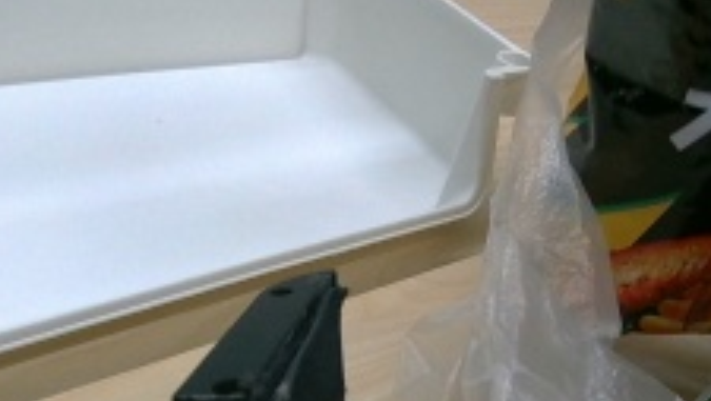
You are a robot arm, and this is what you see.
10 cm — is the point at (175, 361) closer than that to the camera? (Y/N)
N
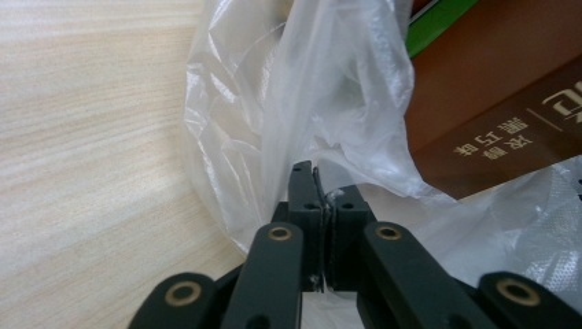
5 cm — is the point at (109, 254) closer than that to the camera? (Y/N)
N
